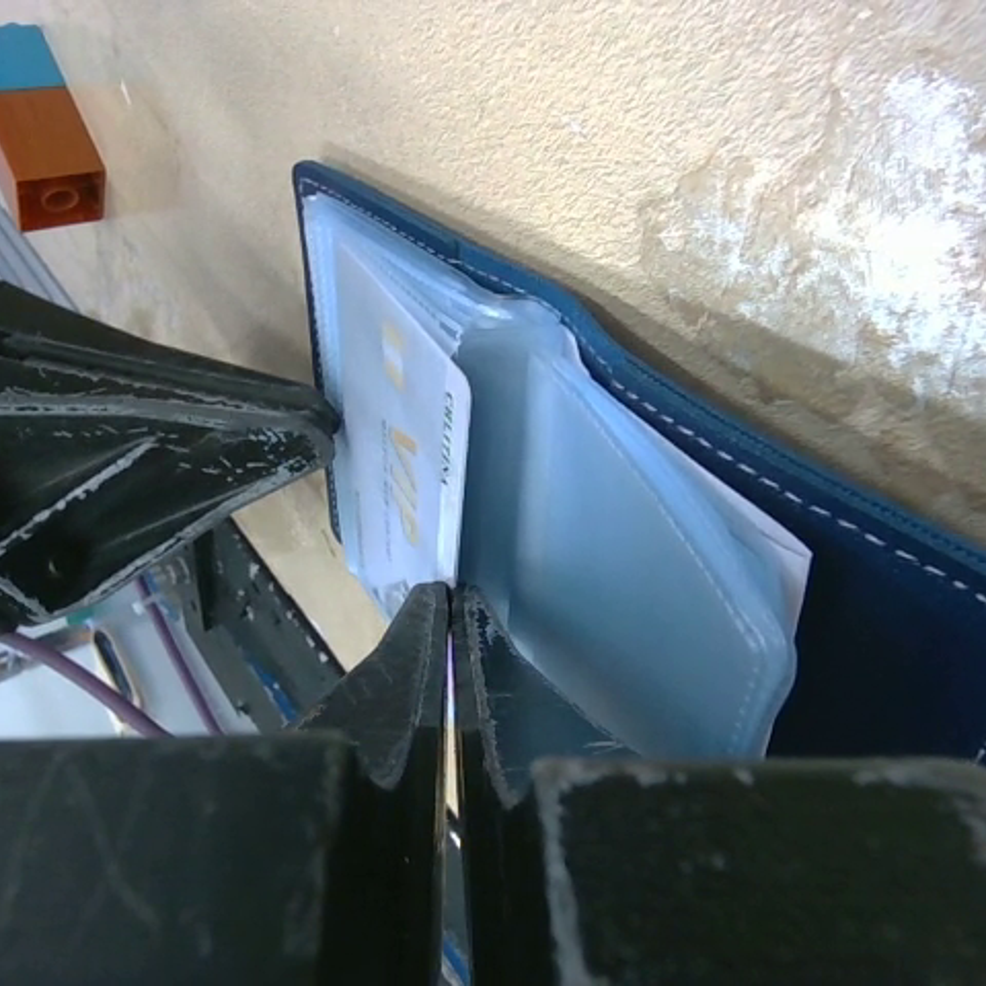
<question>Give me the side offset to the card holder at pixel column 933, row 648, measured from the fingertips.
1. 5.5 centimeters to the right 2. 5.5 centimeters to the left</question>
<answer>1</answer>
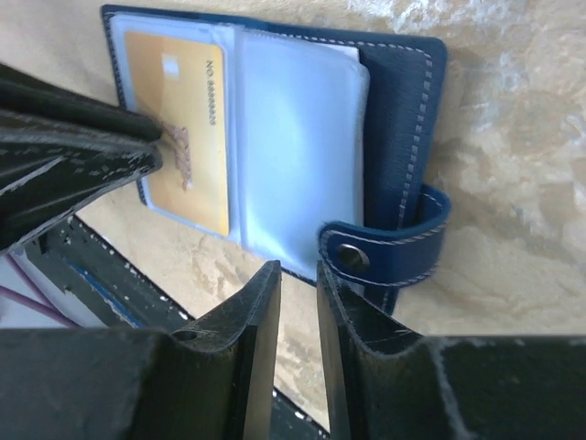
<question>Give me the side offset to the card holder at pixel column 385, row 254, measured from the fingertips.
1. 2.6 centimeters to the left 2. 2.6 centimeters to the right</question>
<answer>2</answer>
